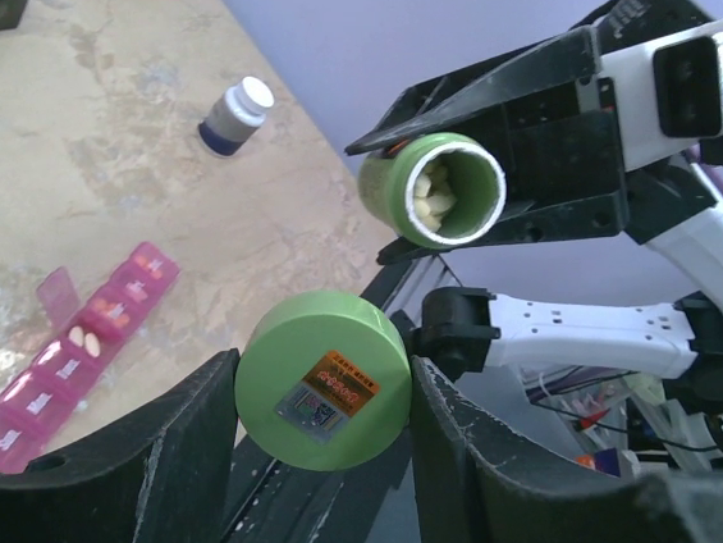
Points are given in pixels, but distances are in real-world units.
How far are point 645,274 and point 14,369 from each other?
2.502ft

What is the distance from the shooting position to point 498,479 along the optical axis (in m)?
0.062

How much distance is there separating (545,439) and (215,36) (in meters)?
0.781

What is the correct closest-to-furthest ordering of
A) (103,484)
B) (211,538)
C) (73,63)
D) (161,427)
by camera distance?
(103,484) → (161,427) → (211,538) → (73,63)

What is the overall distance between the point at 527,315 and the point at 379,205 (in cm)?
33.0

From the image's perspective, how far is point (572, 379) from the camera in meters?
0.794

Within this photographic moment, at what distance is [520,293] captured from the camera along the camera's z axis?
0.810 m

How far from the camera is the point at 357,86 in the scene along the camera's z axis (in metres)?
0.756

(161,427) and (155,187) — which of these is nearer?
(161,427)

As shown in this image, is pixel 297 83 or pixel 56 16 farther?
pixel 297 83

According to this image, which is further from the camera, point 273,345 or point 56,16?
point 56,16

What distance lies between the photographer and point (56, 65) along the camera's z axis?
461mm

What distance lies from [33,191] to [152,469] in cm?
39.9

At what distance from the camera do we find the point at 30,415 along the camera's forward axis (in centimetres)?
29.7

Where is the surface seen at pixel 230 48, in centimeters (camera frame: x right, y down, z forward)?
(-18.0, -30.7, 68.6)

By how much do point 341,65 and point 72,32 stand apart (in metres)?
0.372

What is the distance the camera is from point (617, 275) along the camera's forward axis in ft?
2.438

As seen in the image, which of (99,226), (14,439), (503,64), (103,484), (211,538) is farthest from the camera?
(99,226)

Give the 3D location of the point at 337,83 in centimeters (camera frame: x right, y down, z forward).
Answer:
(-3.7, -28.6, 76.5)

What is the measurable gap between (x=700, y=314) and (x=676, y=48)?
1.200 ft

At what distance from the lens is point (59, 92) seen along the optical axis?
1.474ft

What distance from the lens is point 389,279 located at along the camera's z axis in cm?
70.9

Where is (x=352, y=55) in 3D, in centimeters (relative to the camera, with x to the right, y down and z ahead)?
(-1.4, -31.8, 74.0)
